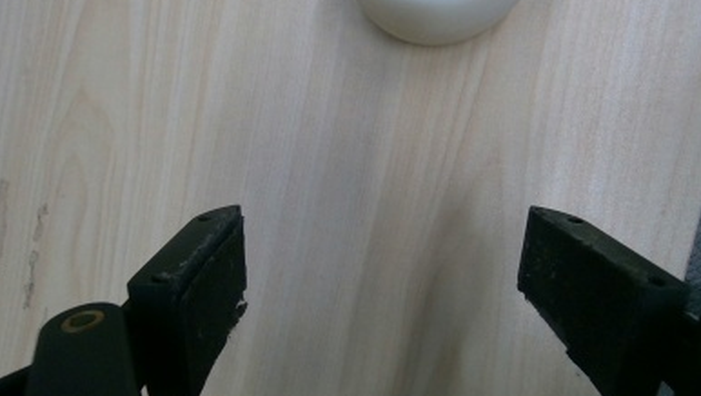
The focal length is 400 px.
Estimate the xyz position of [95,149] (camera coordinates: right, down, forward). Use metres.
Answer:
(-0.118, -0.022, 0.182)

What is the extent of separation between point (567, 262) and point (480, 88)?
0.274 feet

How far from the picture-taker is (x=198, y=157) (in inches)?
6.71

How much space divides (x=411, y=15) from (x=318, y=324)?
11.8 centimetres

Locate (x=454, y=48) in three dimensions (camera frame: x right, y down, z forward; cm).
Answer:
(3.9, -5.6, 14.7)

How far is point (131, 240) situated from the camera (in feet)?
0.59

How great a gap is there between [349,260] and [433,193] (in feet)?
0.14

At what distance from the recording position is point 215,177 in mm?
169

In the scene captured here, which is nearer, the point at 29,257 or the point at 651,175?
the point at 651,175

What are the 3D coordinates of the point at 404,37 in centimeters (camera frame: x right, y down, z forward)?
(1.9, -5.7, 14.1)

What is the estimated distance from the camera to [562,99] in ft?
0.46

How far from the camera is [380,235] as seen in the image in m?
0.15

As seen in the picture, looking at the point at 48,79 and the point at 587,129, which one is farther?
the point at 48,79

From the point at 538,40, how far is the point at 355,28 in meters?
0.07

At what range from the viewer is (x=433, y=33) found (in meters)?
0.13

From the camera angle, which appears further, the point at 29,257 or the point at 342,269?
the point at 29,257

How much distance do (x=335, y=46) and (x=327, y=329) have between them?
11.4 cm

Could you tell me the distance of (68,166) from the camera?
0.607ft

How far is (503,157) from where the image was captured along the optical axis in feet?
0.47

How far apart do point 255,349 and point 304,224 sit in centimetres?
5.9

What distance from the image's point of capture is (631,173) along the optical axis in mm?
135
